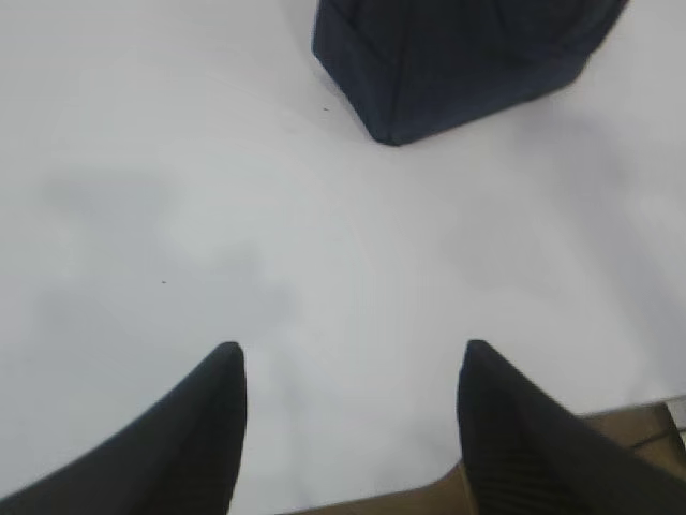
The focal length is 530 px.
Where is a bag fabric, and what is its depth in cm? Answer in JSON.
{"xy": [422, 67], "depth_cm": 36.0}
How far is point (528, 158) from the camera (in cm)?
43.9
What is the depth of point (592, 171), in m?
0.436
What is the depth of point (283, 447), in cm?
31.4
